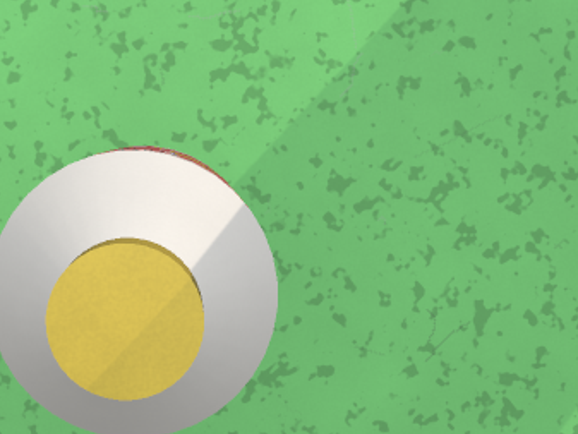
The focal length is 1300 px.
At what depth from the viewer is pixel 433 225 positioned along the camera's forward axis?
37.9 cm

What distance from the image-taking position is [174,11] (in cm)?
36.9

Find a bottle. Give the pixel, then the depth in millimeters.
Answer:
(132, 292), 243 millimeters

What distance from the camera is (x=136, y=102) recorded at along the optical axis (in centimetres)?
37.0

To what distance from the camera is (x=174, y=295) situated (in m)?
0.244

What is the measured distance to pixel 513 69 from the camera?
37.8 centimetres

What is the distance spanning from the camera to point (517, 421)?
0.385 metres
